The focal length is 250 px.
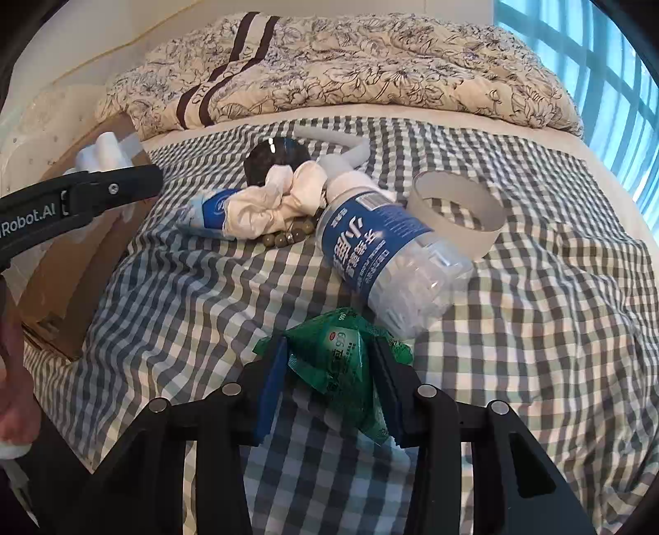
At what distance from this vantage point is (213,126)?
0.490m

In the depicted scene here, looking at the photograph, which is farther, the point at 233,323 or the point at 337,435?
the point at 233,323

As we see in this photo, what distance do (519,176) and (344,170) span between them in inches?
9.44

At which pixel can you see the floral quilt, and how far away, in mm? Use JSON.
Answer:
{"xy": [370, 69], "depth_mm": 374}

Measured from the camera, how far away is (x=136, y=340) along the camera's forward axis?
163mm

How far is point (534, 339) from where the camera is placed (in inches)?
5.18

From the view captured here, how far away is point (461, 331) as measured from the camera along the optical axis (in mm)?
146

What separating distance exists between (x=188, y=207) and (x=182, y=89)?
0.645 m

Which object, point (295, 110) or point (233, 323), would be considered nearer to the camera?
point (233, 323)

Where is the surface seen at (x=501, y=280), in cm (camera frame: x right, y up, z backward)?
(12.4, -0.3, -15.3)

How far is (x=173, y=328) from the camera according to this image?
0.557ft

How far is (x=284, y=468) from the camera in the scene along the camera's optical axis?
10.4cm

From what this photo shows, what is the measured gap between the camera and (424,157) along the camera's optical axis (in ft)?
0.844

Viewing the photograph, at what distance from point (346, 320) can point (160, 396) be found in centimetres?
13.4

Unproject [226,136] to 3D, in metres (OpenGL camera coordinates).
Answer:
(-0.189, 0.258, -0.391)

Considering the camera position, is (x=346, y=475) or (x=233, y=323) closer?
(x=346, y=475)

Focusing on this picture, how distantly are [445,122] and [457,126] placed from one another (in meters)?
0.026

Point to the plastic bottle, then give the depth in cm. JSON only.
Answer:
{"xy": [382, 247], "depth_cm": 12.8}

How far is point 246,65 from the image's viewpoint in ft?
1.811
